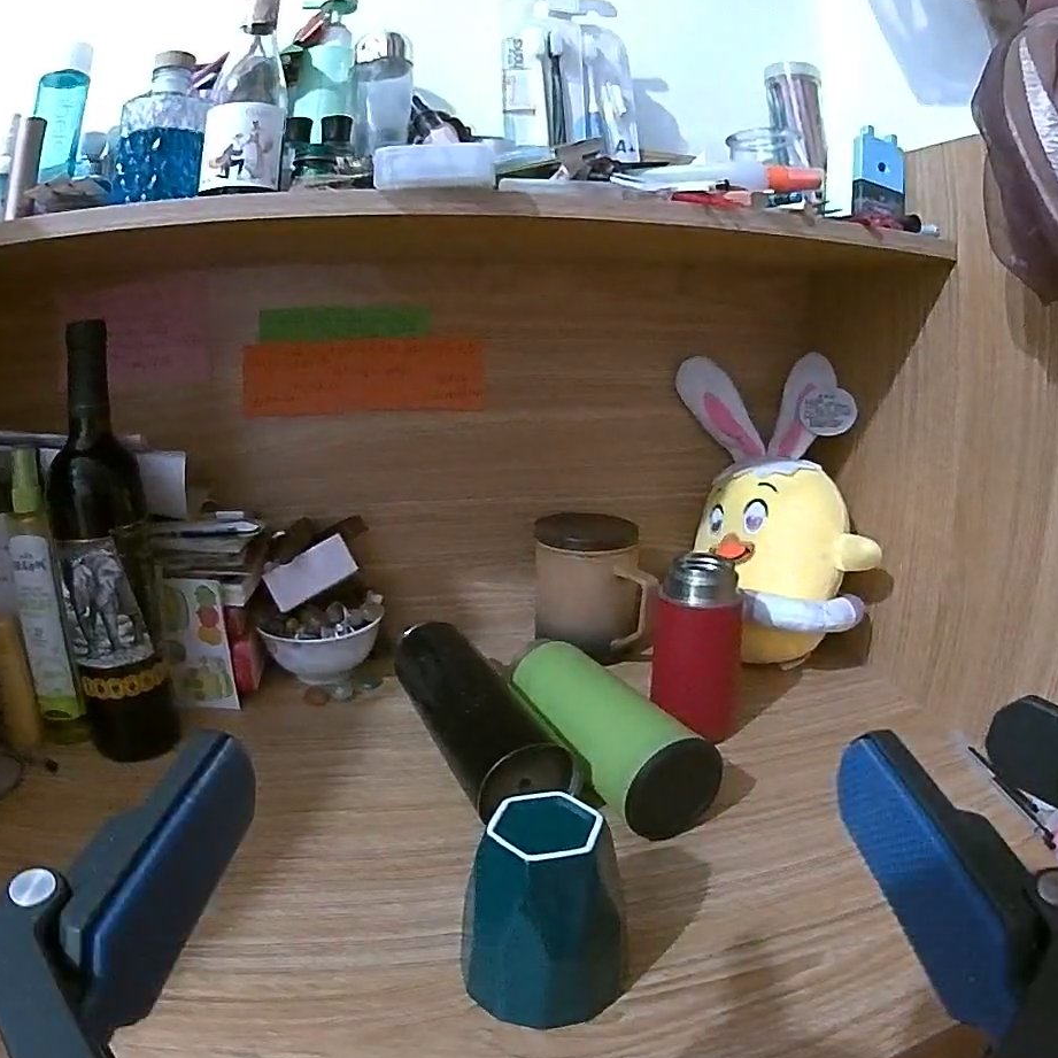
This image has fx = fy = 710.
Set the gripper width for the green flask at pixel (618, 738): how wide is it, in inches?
about 2 in

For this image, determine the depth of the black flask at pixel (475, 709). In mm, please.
about 415 mm

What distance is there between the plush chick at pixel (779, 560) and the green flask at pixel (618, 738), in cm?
about 24 cm

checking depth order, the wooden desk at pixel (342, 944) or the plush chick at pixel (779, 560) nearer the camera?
the wooden desk

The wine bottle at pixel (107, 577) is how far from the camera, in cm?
about 38 cm

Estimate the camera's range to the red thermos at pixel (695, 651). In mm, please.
about 456 mm

